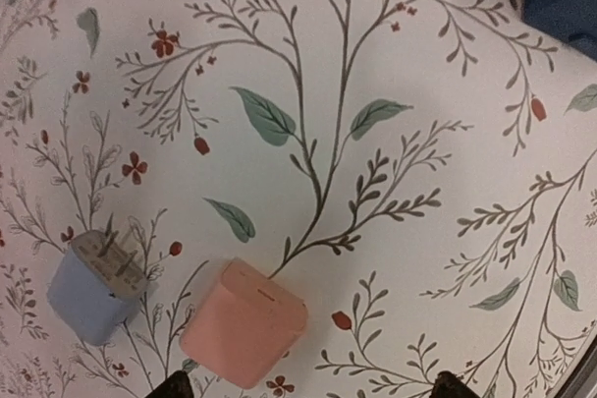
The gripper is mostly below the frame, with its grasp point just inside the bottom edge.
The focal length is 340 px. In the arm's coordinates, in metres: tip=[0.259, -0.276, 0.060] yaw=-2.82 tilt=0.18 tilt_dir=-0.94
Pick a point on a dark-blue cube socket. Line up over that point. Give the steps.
Dark-blue cube socket: pixel (570, 19)
Spot straight below the gripper: (319, 302)
Error right in the picture ≈ 0.102 m
Error up in the picture ≈ 0.129 m
Picture right, in the arm's axes = (cos(yaw), sin(yaw)) = (cos(-2.82), sin(-2.82)) = (-0.949, -0.316)
Picture up, in the arm's axes = (-sin(yaw), cos(yaw)) = (0.316, -0.949)
Move = error right · picture right + error up · picture up = 0.102 · (-0.949, -0.316) + 0.129 · (0.316, -0.949) = (-0.056, -0.155) m
Goal = tip + move = (0.259, -0.276) + (-0.056, -0.155) = (0.203, -0.431) m
Distance to move = √((-0.056)² + (-0.155)²) = 0.165 m
Already lined up (within 0.02 m)? 0.165 ≥ 0.02, so no
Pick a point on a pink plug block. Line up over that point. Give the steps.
Pink plug block: pixel (249, 319)
Spot straight below the gripper: (319, 302)
Error right in the picture ≈ -0.025 m
Error up in the picture ≈ 0.006 m (as if seen from straight overhead; perspective puts the point's pixel below the landing spot)
Picture right, in the arm's axes = (cos(yaw), sin(yaw)) = (cos(-2.82), sin(-2.82)) = (-0.949, -0.316)
Picture up, in the arm's axes = (-sin(yaw), cos(yaw)) = (0.316, -0.949)
Move = error right · picture right + error up · picture up = -0.025 · (-0.949, -0.316) + 0.006 · (0.316, -0.949) = (0.026, 0.002) m
Goal = tip + move = (0.259, -0.276) + (0.026, 0.002) = (0.285, -0.274) m
Distance to move = √(0.026² + 0.002²) = 0.026 m
Already lined up (within 0.02 m)? 0.026 ≥ 0.02, so no
